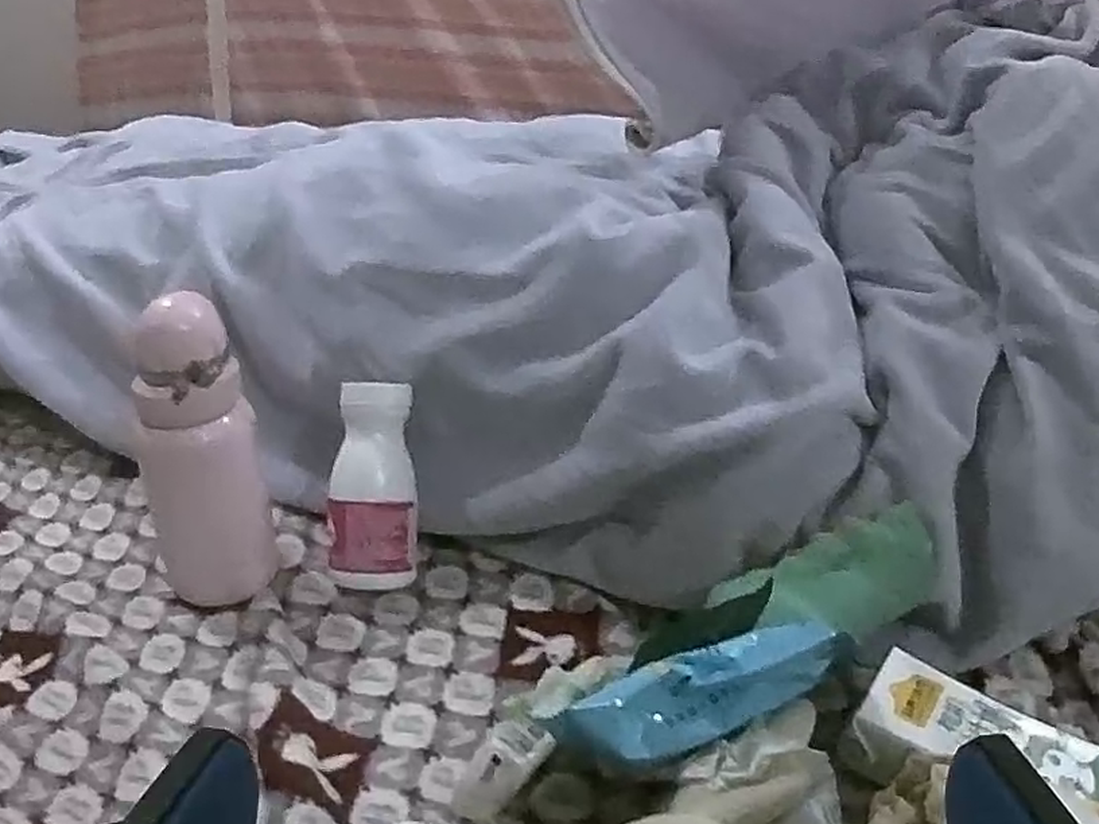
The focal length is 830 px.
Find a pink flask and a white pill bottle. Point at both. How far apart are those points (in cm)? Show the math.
Pink flask: pixel (197, 447), depth ~ 37.3 cm
White pill bottle: pixel (372, 488), depth ~ 42.5 cm
Gap in the image plane ~ 8.0 cm
Depth gap = 42.5 - 37.3 = 5.2 cm
Straight-line distance = sqrt(gap in the image plane**2 + depth gap**2) = sqrt(8.0**2 + 5.2**2) = 9.5 cm
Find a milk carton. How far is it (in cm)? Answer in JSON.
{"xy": [964, 716], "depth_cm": 31.4}
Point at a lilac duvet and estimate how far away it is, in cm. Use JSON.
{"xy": [614, 339], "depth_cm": 38.5}
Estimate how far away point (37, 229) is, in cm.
54.4
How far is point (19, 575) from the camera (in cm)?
41.0
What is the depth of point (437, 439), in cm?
44.0
